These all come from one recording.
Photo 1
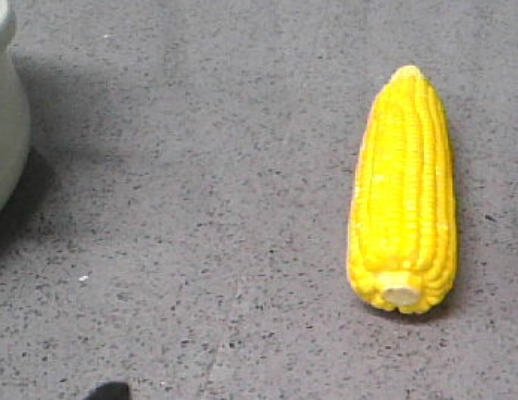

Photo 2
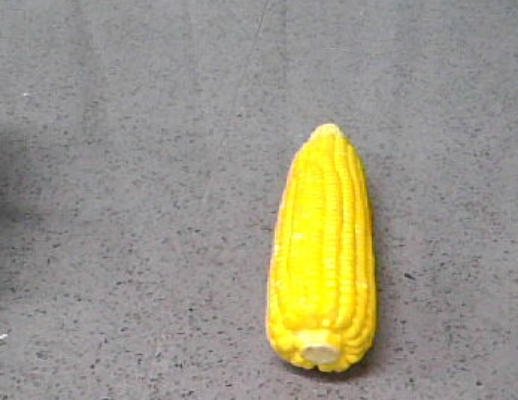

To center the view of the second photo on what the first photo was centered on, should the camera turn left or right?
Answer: Left.
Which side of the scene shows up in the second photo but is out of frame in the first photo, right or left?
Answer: Right.
